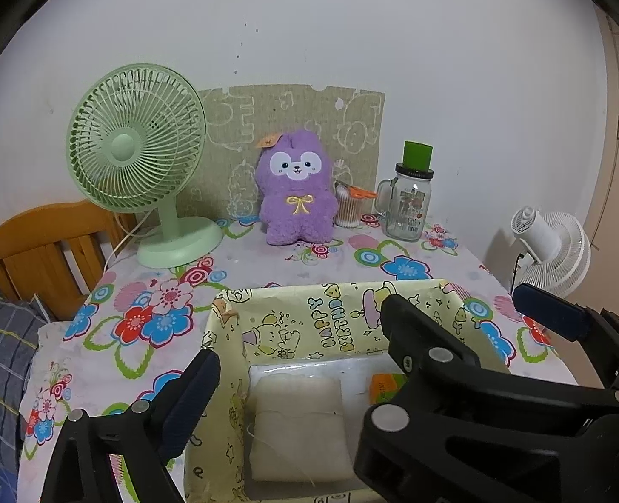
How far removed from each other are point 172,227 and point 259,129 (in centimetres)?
25.4

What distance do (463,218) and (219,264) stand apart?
63.5 centimetres

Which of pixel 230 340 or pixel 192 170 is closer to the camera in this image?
pixel 230 340

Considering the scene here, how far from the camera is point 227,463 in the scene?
10.8 centimetres

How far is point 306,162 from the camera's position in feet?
1.465

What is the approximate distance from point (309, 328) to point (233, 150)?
42.5 centimetres

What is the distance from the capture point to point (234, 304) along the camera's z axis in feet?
0.623

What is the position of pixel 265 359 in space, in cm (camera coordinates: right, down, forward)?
(-4.0, 9.7, 22.1)

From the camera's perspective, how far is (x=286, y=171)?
438mm

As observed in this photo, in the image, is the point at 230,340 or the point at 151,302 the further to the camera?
the point at 151,302

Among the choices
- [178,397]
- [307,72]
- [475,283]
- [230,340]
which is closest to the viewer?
[178,397]

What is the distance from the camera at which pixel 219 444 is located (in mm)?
109

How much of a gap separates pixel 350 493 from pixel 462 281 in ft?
1.253

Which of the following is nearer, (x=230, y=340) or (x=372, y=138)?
(x=230, y=340)

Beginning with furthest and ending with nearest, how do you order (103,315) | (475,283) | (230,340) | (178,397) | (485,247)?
1. (485,247)
2. (475,283)
3. (103,315)
4. (230,340)
5. (178,397)

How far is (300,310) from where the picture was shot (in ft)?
0.653

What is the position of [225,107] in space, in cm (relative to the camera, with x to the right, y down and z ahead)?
(-16.7, -28.9, 44.7)

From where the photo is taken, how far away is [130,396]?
19.0 centimetres

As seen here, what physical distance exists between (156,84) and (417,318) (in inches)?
14.22

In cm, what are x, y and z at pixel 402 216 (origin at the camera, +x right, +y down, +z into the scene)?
(16.9, -6.6, 45.9)

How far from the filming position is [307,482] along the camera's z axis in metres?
0.132

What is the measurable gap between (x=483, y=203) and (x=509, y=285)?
252 millimetres

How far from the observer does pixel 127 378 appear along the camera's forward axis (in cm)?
20.9
